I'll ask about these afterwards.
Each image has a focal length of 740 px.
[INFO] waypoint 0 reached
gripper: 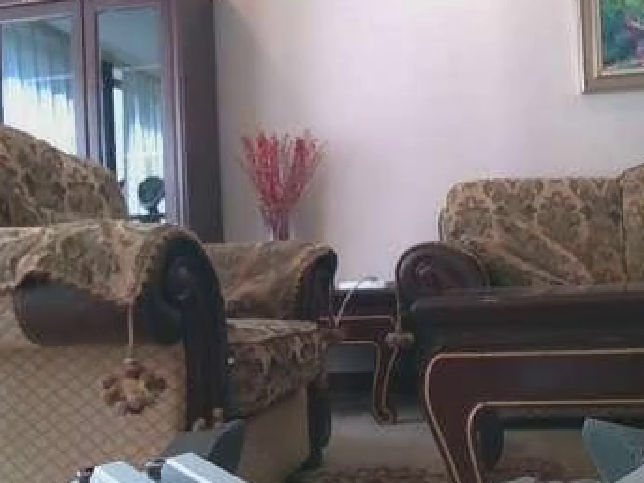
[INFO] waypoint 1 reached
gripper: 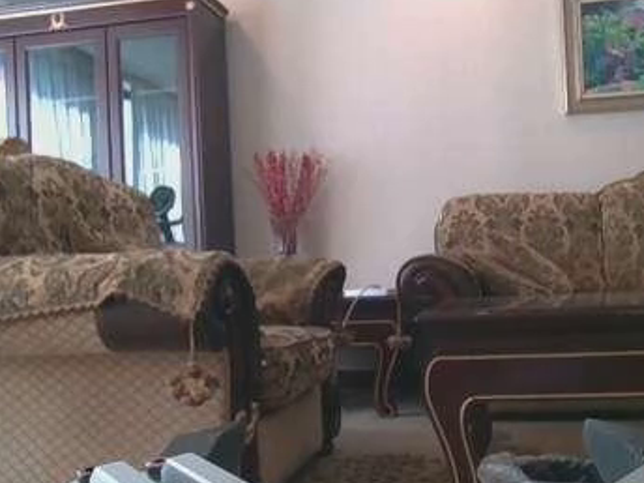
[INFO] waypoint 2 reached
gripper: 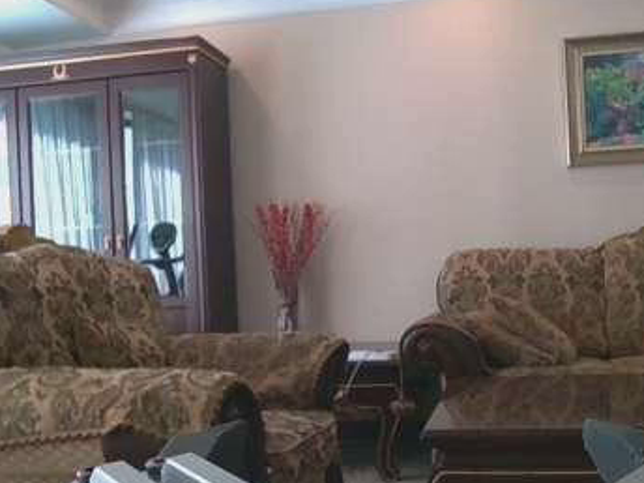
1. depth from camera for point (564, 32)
approximately 3.65 m
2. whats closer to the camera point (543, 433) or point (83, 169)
point (543, 433)
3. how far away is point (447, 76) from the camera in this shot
approximately 3.79 m
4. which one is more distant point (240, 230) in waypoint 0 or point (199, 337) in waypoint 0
point (240, 230) in waypoint 0
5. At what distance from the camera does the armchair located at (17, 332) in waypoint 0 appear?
approximately 1.27 m
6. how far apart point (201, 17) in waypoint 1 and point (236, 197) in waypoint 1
approximately 0.94 m
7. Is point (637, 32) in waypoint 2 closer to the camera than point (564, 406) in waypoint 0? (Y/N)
N
